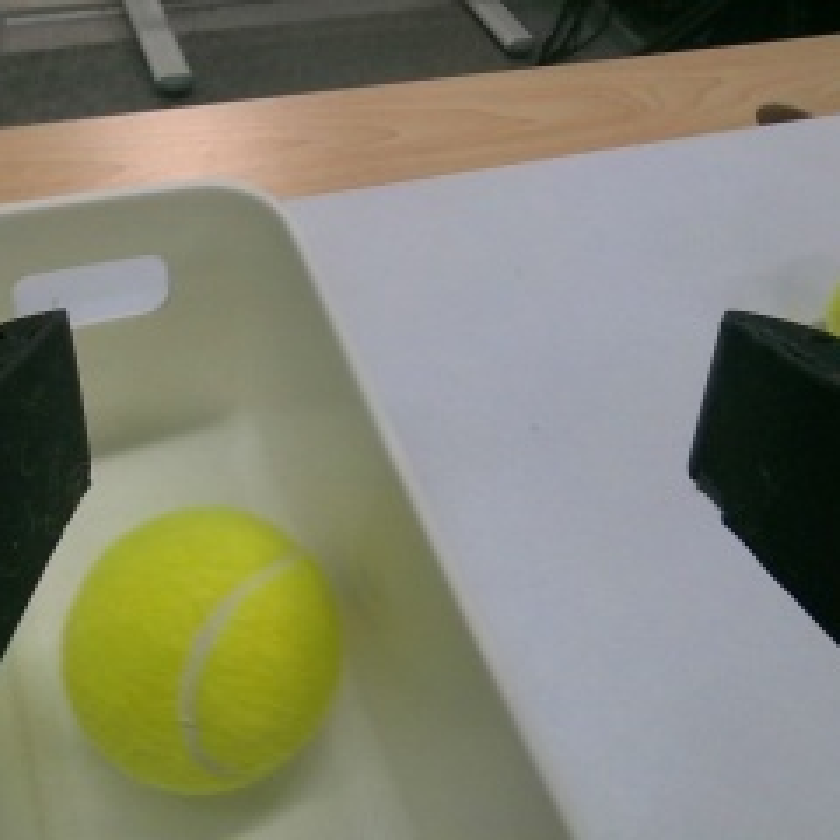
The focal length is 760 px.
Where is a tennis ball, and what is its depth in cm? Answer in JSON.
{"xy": [201, 624], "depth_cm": 16.2}
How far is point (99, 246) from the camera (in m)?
0.20
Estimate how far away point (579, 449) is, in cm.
28.3
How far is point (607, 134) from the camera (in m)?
0.44
